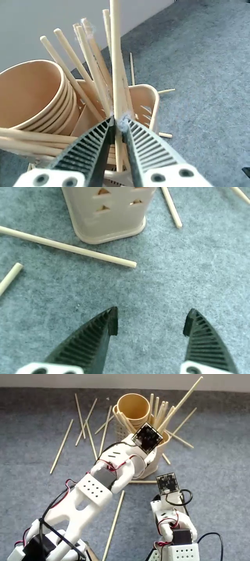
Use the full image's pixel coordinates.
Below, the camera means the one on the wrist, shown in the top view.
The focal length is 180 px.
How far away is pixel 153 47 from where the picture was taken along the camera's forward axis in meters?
0.441

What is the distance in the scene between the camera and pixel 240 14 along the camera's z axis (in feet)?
1.507

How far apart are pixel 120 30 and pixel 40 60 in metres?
0.366

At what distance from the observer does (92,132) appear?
4.44 inches

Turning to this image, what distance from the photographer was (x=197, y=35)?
0.437m

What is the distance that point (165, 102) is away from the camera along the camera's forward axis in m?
0.325

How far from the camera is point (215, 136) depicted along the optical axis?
0.267 m

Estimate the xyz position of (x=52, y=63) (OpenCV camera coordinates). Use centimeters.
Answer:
(-6.4, -2.6, 15.7)

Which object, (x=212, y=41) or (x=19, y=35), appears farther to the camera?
(x=212, y=41)

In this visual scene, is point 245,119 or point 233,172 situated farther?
point 245,119

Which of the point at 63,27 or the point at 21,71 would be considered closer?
the point at 21,71

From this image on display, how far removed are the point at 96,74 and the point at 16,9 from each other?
26.6 centimetres

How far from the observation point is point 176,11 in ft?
1.753

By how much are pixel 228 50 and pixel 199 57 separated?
6.5cm

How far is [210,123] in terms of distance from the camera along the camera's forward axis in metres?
0.282

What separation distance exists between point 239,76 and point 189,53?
0.374 feet

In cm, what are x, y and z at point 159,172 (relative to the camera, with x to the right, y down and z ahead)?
(1.5, 3.4, 7.6)
